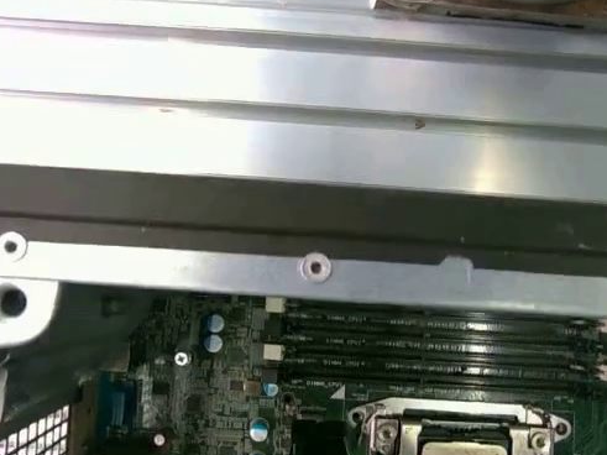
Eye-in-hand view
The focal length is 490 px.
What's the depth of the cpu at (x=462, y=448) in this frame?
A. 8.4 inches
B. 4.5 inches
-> A. 8.4 inches
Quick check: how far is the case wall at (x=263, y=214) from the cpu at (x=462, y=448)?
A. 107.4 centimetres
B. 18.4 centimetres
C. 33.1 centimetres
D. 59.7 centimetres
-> B. 18.4 centimetres
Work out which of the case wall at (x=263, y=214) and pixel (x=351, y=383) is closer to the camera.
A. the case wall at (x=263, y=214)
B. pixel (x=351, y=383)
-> A. the case wall at (x=263, y=214)
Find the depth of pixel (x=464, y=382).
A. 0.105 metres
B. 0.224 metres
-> B. 0.224 metres
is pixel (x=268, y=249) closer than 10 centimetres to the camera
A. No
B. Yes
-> B. Yes
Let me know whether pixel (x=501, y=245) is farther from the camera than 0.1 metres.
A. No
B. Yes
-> A. No
